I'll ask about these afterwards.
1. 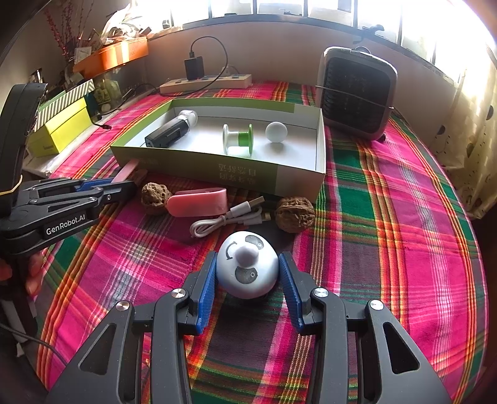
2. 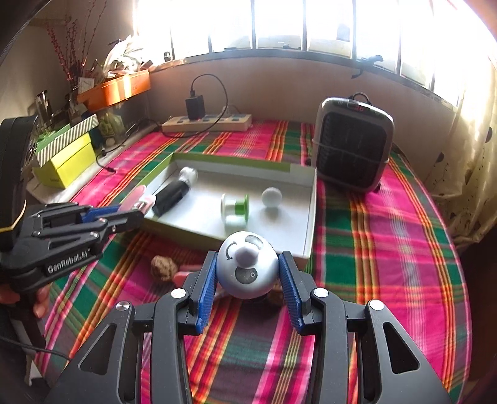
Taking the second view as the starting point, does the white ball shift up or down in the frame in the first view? up
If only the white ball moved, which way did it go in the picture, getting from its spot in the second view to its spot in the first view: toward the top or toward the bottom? toward the top
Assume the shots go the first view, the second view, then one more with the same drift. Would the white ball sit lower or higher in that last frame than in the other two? lower
